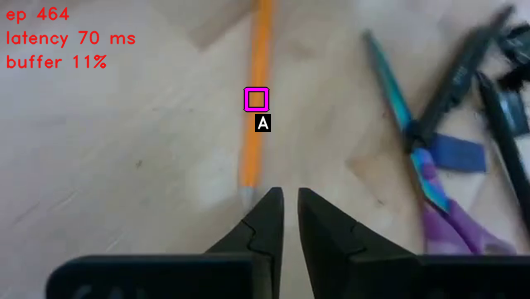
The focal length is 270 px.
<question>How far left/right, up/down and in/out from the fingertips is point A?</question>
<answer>Left 0.6 inches, then up 1.4 inches, then forward 1.3 inches</answer>
